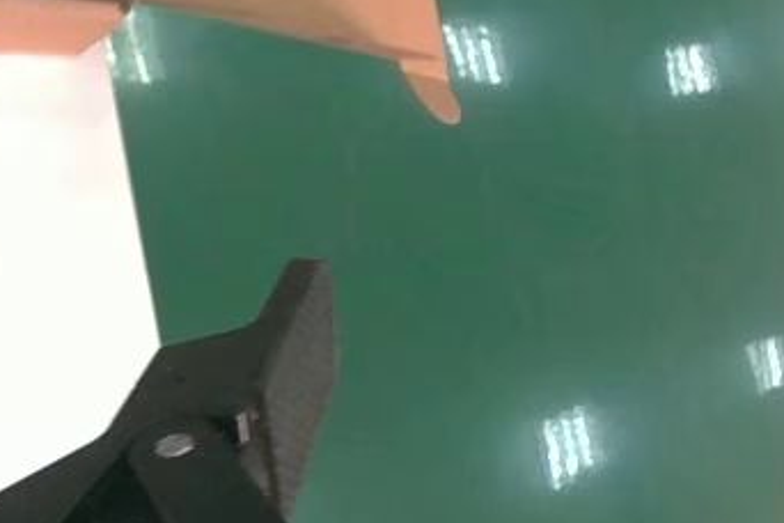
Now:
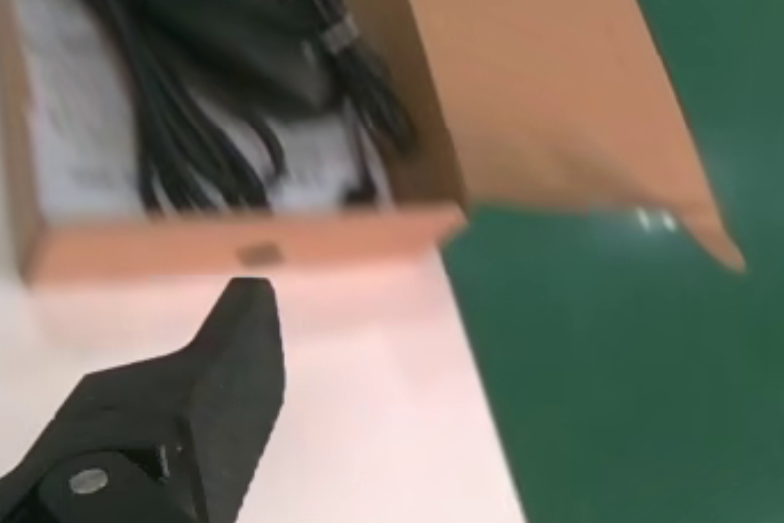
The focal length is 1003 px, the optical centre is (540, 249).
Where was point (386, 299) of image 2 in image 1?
[25, 96]
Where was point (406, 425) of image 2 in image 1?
[43, 244]
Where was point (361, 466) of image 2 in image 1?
out of view
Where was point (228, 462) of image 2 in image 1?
on the gripper
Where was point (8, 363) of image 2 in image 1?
out of view
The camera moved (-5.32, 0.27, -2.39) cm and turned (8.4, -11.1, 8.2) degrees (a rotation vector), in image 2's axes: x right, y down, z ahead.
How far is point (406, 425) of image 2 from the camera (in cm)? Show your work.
Same point in image 1: (43, 244)
Lens distortion: small
With the camera's turn undone = (43, 244) rotated by (-8.4, 11.1, -8.2) degrees = (275, 441)
Shift in x = 275 - 406 = -131 px
Pixels from centre = 275 - 540 = -265 px
Depth = (focal length * move right - pixels from centre * move ahead) / shift = (1003 * (-5.32) - (-265) * (-2.39)) / (-131) = (-5335.96 - 633.35) / (-131) = -5969.31 / (-131) = 45.6 cm
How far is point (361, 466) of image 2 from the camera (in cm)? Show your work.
Same point in image 1: out of view, so can't triangulate
Estimated depth ~ 42.4 cm
